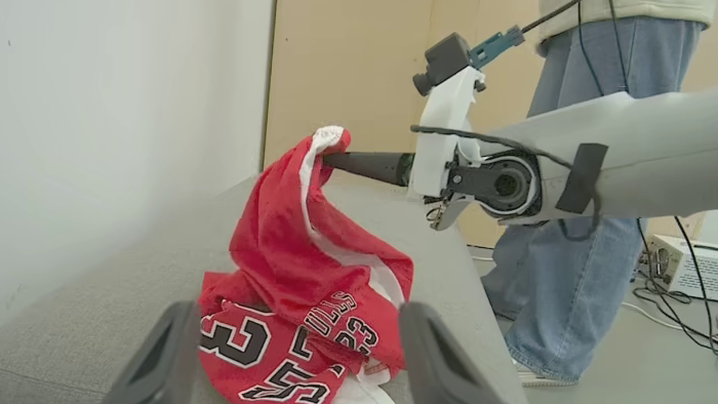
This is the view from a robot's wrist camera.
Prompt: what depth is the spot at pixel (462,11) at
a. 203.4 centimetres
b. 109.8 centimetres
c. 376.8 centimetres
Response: a

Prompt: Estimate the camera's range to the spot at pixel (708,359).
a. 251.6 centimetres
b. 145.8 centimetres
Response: b

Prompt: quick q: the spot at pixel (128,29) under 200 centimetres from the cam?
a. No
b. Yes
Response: b

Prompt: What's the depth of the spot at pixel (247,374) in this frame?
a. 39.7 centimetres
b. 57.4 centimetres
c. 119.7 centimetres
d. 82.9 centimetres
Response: a

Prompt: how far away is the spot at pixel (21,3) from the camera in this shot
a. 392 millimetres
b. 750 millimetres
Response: b

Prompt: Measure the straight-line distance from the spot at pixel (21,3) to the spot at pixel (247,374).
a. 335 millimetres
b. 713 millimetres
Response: b

